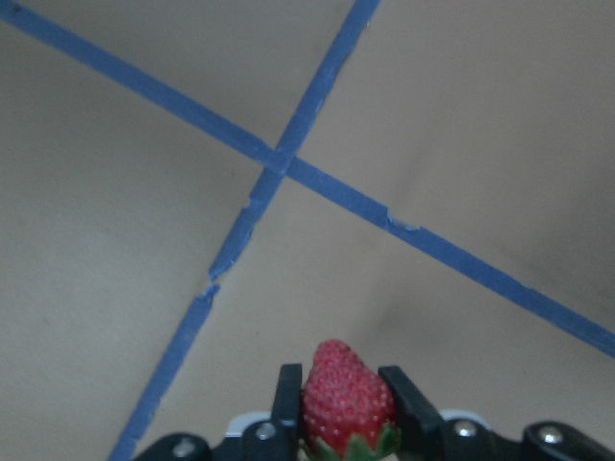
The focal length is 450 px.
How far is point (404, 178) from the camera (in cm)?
20.5
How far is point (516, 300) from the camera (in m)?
0.21
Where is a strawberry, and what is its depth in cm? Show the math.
Pixel: (347, 400)
Edge pixels: (302, 400), (392, 400)
Apparent size = 392 - 302 = 90 px
Actual size ≈ 2.8 cm
Distance from the camera = focal length * actual size / apparent size = 450 * 2.8 / 90 = 14.0 cm
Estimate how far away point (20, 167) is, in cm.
20.6
